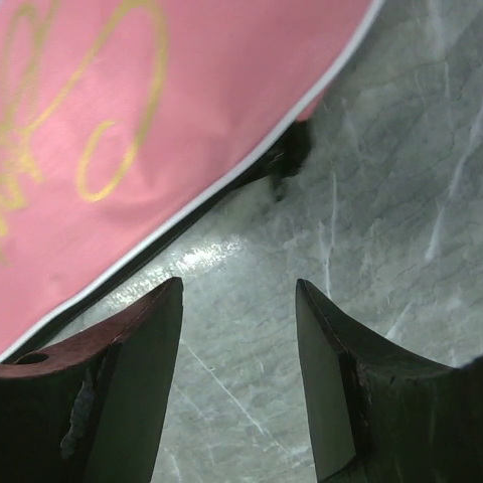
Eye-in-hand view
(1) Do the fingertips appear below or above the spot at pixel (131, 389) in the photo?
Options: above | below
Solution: above
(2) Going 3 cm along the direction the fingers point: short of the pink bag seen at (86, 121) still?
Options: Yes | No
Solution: Yes
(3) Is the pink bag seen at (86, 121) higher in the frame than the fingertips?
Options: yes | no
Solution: yes
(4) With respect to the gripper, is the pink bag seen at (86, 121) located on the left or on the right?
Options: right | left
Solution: left
